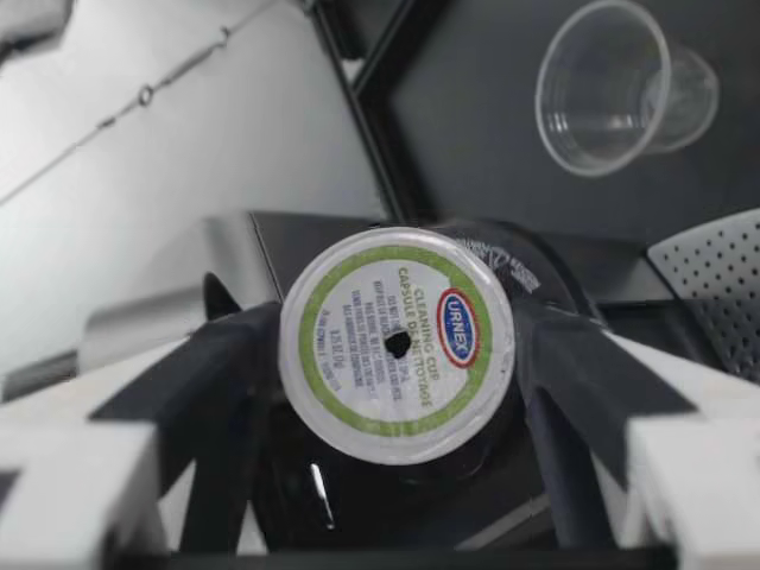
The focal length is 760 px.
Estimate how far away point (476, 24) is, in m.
0.59
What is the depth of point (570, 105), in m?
0.45
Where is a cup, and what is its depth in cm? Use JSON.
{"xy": [624, 94], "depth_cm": 47.1}
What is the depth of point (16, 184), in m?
0.66
